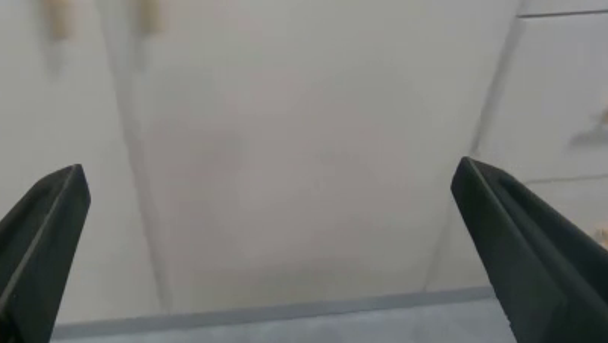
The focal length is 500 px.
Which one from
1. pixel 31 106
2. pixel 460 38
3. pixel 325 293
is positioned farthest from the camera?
pixel 325 293

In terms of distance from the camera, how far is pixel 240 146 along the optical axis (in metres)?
0.526

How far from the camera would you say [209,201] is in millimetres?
561

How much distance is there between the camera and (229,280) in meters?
0.657

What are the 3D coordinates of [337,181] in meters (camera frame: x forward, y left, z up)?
(0.592, -0.036, -0.012)

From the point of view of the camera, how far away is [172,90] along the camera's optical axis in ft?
1.528

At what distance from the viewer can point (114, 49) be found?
0.426 m

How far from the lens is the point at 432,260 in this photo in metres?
0.734

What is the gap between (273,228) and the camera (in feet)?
2.016

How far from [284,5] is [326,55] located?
6.7 centimetres

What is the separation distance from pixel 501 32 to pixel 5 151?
50.7cm

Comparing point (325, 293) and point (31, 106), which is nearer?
point (31, 106)

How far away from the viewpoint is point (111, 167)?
500 millimetres

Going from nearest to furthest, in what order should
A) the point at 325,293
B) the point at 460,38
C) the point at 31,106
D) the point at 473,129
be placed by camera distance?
the point at 31,106, the point at 460,38, the point at 473,129, the point at 325,293

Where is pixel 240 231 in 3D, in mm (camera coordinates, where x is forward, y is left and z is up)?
(604, 81, -74)

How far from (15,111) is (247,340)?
50.1cm

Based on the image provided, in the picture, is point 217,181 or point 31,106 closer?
point 31,106

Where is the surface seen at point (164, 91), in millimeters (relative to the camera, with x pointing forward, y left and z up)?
(465, 135, 77)

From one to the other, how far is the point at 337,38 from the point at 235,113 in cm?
12.1

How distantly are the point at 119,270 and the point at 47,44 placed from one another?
0.990 feet

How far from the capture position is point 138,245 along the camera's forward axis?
0.578 metres

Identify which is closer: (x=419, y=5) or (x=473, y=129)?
(x=419, y=5)

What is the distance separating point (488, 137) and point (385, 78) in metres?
0.166
